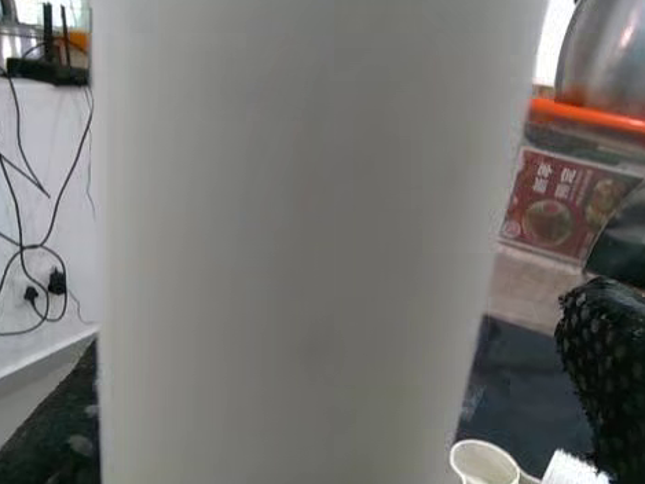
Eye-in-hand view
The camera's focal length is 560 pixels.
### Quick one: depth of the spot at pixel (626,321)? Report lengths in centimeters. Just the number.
7.8

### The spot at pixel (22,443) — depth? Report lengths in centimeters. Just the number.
6.0

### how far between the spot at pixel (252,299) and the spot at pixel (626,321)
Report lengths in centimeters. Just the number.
6.0

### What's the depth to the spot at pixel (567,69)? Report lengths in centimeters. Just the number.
110.8

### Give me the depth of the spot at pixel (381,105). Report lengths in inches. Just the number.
2.6

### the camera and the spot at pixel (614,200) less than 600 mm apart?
no

